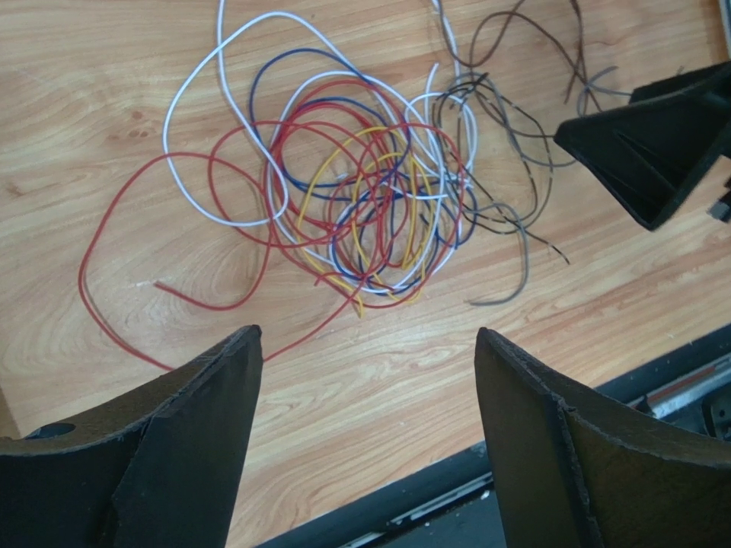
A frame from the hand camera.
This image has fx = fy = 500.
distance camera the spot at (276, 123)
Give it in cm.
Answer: 30.2 centimeters
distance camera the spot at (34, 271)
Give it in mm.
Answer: 279 millimeters
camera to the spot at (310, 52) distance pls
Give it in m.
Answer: 0.310 meters
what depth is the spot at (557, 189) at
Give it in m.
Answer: 0.363 meters
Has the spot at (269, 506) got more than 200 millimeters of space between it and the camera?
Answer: yes
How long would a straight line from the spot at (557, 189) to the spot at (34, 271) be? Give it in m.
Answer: 0.344 meters
